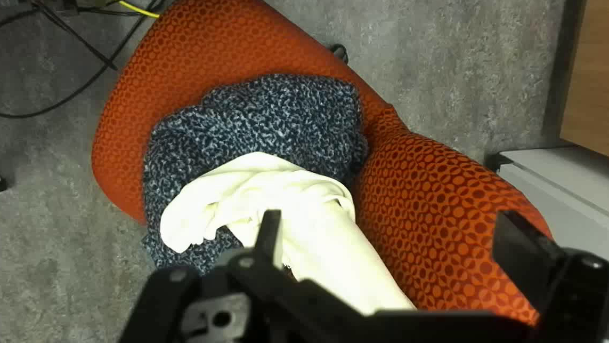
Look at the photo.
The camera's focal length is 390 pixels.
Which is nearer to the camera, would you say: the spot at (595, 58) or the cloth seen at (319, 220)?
cloth seen at (319, 220)

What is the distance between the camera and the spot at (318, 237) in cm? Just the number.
59

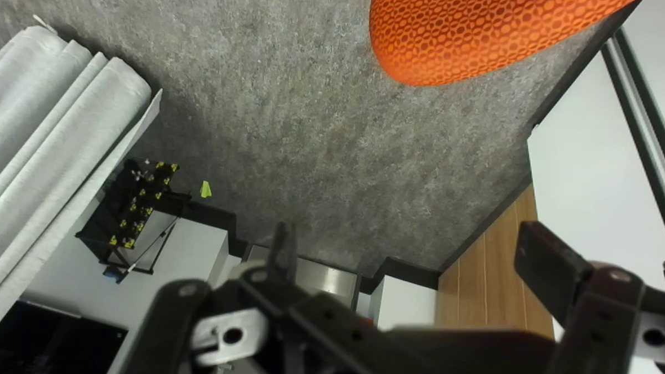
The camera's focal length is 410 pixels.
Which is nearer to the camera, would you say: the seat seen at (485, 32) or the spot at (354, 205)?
seat seen at (485, 32)

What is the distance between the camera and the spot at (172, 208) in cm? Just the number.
319

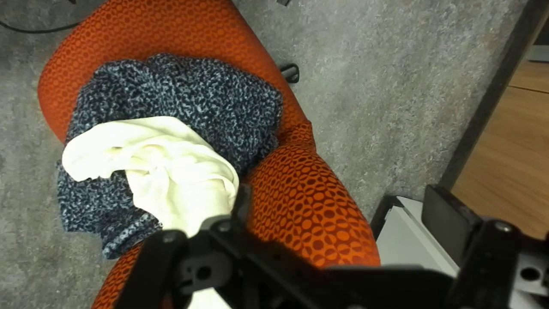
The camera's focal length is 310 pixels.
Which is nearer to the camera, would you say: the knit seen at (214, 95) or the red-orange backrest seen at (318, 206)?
red-orange backrest

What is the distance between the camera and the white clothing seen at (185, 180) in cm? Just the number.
55

